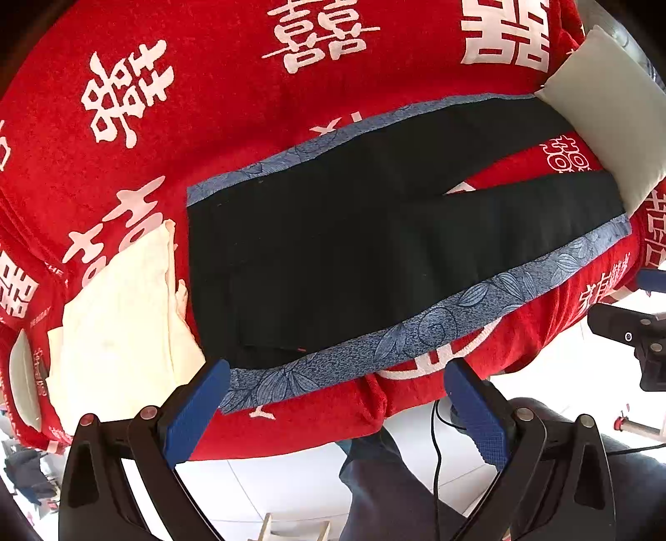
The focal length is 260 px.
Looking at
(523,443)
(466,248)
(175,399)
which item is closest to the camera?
(523,443)

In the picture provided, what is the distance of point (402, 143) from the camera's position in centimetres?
34.3

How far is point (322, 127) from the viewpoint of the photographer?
401 millimetres

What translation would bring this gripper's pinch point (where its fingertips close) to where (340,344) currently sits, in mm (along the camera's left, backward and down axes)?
(-6, -153, 34)

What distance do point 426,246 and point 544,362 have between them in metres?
0.84

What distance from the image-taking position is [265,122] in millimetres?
374

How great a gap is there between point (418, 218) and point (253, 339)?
24.3cm

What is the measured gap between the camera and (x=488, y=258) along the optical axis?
0.28m

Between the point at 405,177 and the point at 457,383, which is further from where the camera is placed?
the point at 405,177

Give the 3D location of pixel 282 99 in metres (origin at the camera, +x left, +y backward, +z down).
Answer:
(0.087, -0.341, -0.306)

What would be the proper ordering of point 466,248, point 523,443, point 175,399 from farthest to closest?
point 466,248, point 175,399, point 523,443

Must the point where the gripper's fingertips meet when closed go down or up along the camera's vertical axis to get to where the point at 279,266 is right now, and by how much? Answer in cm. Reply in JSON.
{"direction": "up", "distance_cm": 5.6}

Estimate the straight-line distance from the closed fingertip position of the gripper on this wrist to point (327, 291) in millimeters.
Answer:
167

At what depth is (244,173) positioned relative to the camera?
37.1cm

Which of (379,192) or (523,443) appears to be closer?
(523,443)

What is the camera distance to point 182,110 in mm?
287

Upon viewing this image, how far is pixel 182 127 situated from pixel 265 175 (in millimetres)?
181

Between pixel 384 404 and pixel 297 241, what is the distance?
0.24 m

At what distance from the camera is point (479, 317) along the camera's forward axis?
0.27 metres

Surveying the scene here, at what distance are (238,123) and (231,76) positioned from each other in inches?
3.61

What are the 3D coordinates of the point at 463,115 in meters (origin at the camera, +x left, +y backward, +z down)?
(-0.229, -0.341, -0.298)

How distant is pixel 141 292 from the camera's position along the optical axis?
33.9cm

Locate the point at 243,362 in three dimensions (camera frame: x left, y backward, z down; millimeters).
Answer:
(112, -292, 97)

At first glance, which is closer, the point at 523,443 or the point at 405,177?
the point at 523,443

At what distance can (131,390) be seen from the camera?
299 mm

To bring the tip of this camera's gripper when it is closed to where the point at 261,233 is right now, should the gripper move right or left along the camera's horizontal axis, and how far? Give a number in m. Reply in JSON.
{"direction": "left", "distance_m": 0.099}

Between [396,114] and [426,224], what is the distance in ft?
0.77
